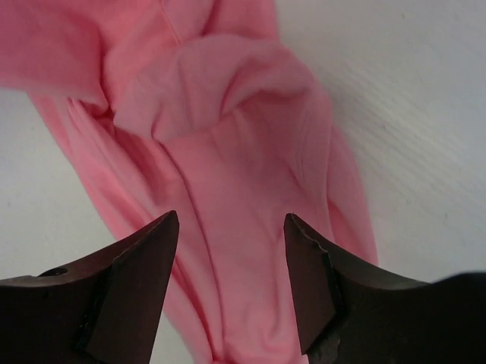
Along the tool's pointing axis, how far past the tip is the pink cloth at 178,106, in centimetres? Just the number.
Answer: 6.9
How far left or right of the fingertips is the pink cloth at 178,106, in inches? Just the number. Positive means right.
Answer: -1.3
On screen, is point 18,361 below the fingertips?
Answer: yes
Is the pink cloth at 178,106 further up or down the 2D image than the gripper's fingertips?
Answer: up
